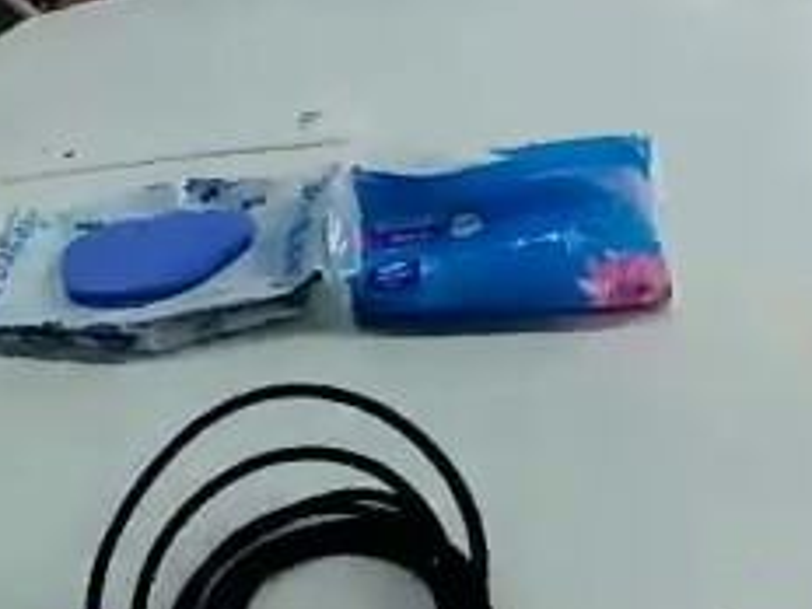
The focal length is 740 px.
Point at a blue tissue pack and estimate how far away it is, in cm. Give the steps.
Location: (540, 229)
Edge pixels: (357, 251), (656, 218)
Size in pixels = sqrt((656 - 357)**2 + (251 - 218)**2) = 301 px
Actual size ~ 13.1 cm
Depth = focal length * actual size / size in pixels = 740 * 13.1 / 301 = 32.2 cm
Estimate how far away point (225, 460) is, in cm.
27.4
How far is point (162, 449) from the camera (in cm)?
27.5
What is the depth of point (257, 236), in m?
0.365
